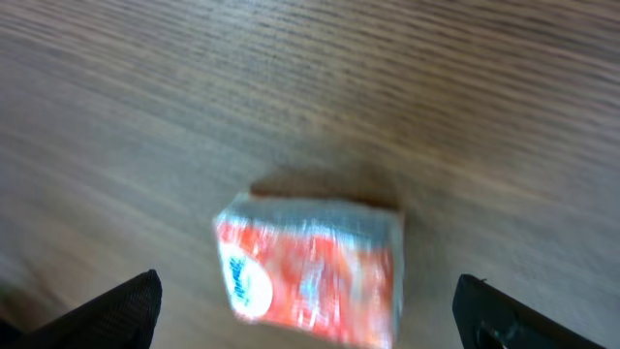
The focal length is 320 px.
1. How far is point (454, 48) away from point (498, 183)? Give it in centimeters.
4.7
2. What's the distance to point (482, 210) from the camera position? Give it in centimeters.
11.2
3. What depth would a depth sensor at the camera report for point (590, 331)? Give it in centimeters.
11.5
